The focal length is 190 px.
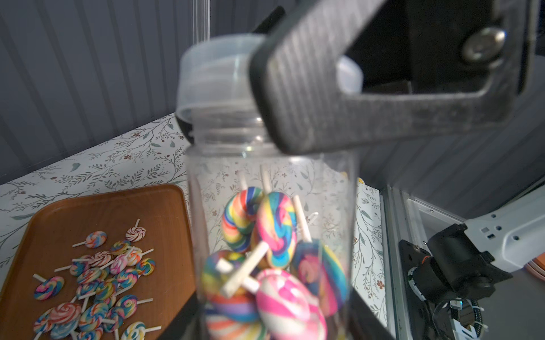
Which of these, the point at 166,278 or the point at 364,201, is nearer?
the point at 166,278

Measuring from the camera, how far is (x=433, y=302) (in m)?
0.350

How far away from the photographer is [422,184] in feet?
1.915

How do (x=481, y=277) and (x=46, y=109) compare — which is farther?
(x=46, y=109)

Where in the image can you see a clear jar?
[271,182]

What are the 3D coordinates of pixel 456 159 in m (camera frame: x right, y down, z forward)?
(0.503, -0.026, 0.520)

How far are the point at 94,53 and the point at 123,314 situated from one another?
0.464 metres

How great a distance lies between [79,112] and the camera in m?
0.413

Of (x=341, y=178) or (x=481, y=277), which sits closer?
(x=341, y=178)

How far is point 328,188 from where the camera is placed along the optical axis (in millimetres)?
60

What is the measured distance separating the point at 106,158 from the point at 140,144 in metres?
0.080

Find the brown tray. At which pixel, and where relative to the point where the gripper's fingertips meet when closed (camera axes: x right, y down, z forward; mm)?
(88, 206), offset (-332, 12, 248)

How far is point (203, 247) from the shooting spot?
6.5cm

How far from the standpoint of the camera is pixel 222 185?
0.201 feet

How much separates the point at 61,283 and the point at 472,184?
0.900 m

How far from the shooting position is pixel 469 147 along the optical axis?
1.626 feet

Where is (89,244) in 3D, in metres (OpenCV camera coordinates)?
(-0.286, 0.110, 0.298)

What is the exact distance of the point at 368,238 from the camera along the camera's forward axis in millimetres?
447

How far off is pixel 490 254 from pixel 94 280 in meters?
0.554
